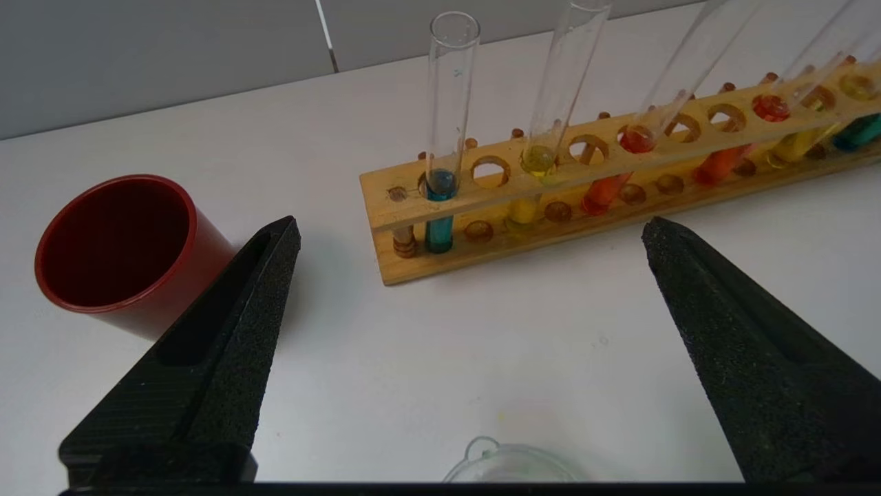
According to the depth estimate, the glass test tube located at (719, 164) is 305 mm from the camera.
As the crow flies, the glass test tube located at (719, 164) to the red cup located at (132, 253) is 398 mm.
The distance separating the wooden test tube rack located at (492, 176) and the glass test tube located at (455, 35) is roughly 109 mm.
